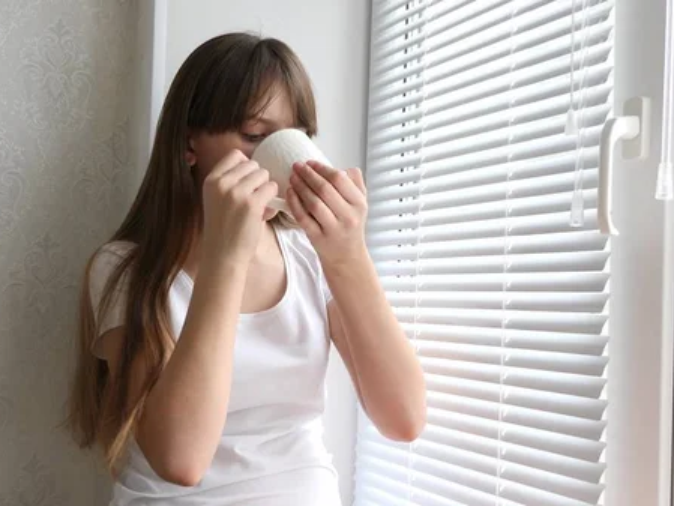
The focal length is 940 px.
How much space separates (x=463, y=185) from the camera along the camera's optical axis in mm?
1286

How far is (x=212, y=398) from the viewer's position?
109 cm

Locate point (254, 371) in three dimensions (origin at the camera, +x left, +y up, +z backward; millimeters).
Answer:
(108, -156, -1237)

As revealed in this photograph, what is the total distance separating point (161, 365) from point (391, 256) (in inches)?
18.1

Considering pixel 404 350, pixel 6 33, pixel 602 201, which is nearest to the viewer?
pixel 602 201

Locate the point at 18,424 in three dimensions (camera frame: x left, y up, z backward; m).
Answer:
(0.50, -0.27, -1.48)

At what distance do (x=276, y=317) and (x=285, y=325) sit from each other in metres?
0.02

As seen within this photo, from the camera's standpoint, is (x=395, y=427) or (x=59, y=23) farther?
(x=59, y=23)

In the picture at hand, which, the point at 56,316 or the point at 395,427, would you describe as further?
the point at 56,316

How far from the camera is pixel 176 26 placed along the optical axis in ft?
4.99

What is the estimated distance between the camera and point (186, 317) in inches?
44.0

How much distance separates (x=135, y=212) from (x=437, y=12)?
1.74 feet

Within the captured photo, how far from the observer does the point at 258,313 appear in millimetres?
1276

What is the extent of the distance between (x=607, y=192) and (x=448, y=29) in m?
0.51

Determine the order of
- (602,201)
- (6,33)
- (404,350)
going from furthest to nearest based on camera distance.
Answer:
(6,33) → (404,350) → (602,201)

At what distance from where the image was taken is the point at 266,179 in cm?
110

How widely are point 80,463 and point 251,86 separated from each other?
703mm

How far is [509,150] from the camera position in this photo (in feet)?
3.91

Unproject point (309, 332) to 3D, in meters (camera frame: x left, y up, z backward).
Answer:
(0.04, -0.11, -1.29)

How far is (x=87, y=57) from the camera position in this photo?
1538 mm

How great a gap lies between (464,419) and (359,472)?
1.17ft

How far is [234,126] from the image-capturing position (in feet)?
3.97

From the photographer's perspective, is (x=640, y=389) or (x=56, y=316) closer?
(x=640, y=389)
